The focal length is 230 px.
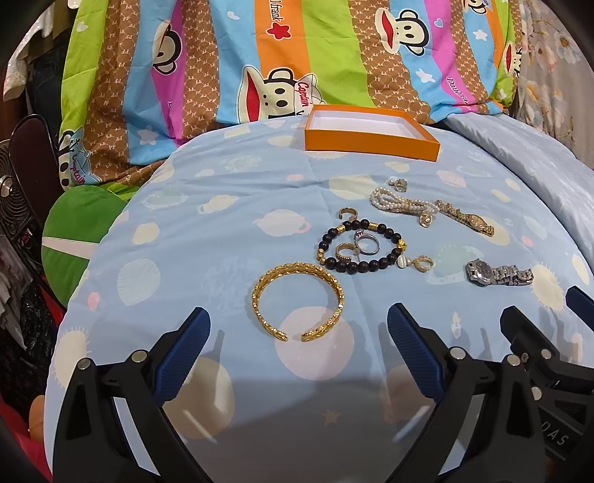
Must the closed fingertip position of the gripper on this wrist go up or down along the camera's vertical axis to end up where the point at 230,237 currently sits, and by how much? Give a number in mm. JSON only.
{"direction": "up", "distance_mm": 38}

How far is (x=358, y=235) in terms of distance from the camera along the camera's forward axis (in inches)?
7.14

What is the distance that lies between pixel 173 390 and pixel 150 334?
0.087 m

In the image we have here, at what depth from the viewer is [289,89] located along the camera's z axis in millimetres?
470

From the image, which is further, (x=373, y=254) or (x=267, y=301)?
(x=373, y=254)

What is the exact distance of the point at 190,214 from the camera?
0.222m

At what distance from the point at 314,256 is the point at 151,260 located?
147 millimetres

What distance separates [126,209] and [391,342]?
0.333m

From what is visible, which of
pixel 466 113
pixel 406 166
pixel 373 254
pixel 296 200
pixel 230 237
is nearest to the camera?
pixel 373 254

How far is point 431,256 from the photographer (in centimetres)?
16.3

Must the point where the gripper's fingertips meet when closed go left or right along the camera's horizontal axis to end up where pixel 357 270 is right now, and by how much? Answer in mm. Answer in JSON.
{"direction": "right", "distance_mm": 43}

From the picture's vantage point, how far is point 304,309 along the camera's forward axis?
0.142 metres

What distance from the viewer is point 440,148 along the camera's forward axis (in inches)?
12.96

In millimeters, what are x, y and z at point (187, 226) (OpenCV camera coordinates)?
(-109, -14, 209)

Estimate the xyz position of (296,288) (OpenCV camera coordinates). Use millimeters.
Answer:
(-1, 32, 154)

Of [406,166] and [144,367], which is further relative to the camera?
[406,166]

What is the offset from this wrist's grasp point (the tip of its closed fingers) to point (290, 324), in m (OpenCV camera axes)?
(-0.004, 0.017, 0.005)

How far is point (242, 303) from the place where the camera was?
0.148 metres

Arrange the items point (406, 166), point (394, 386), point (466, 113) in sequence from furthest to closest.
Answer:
point (466, 113), point (406, 166), point (394, 386)

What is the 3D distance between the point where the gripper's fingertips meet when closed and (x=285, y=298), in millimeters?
20

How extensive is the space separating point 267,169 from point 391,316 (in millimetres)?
230

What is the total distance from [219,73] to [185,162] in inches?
13.46

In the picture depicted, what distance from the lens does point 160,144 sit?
1.647ft

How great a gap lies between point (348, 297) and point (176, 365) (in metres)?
0.112

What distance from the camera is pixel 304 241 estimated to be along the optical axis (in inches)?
7.28

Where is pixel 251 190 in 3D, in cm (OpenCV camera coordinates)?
(-5.1, -5.7, 24.7)

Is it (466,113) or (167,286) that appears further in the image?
(466,113)
